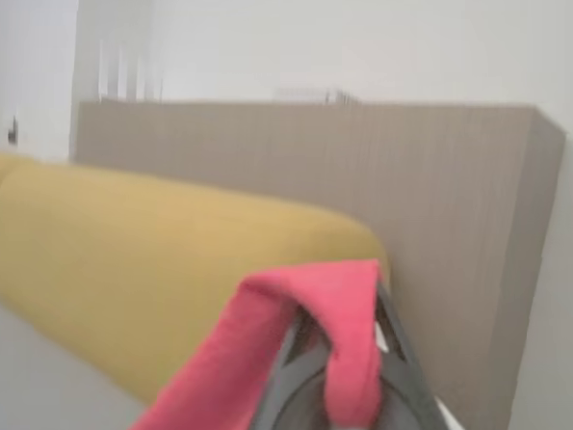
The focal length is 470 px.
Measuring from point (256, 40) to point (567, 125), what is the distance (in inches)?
35.73

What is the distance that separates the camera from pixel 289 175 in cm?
100.1

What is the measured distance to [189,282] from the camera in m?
0.714

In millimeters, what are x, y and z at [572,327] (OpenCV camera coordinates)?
(573, 223, 871)

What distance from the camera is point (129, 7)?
1802 mm

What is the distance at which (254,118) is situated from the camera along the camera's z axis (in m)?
1.071

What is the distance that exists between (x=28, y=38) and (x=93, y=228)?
1.252 meters

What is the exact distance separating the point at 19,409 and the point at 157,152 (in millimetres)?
754

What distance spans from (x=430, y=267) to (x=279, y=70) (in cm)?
81.5

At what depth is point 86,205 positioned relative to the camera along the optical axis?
93.9 centimetres

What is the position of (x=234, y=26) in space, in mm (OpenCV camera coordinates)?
(-153, -570, 1506)

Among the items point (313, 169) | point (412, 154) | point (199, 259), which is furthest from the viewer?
point (313, 169)

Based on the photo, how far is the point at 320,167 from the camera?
0.951 m

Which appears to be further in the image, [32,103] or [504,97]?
[32,103]

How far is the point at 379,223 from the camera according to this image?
860 mm

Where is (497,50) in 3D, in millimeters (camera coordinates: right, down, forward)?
(452, -354, 994)

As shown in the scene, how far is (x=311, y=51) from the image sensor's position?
4.309 ft

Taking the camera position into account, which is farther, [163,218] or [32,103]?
[32,103]

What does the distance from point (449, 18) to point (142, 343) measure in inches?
36.71

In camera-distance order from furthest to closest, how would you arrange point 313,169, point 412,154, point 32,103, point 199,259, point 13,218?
point 32,103, point 13,218, point 313,169, point 412,154, point 199,259

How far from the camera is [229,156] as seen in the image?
43.96 inches

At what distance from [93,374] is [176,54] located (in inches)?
46.04
